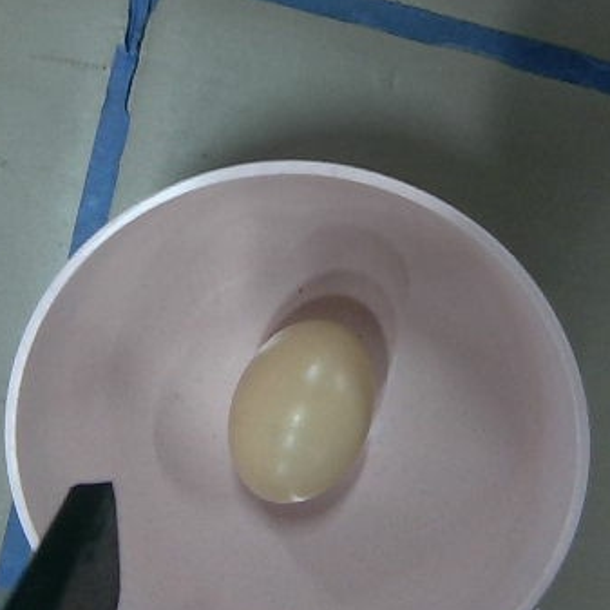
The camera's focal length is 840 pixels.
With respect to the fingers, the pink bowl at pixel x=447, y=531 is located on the right.
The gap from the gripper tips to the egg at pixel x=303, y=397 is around 8.6 cm.
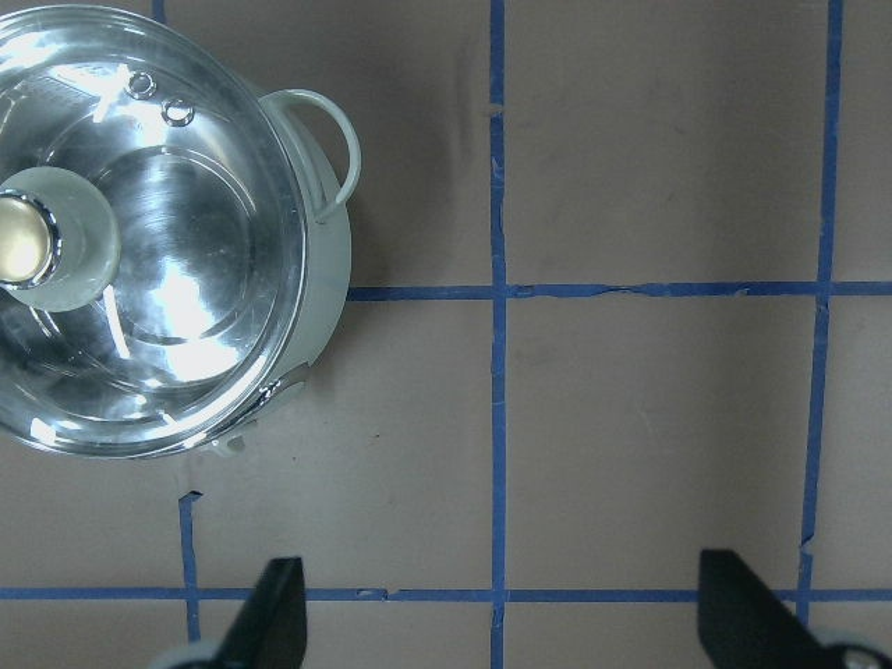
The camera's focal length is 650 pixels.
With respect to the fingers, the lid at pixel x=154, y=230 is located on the left.
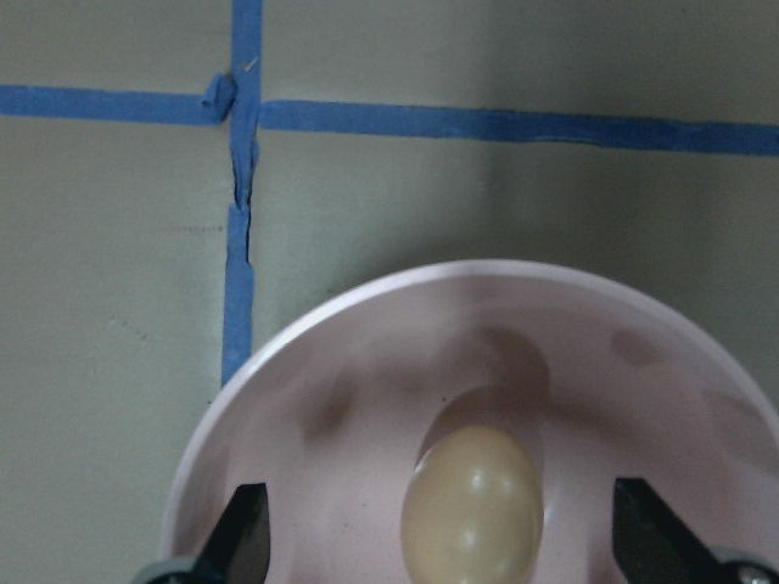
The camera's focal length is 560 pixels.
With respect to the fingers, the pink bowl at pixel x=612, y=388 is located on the right.
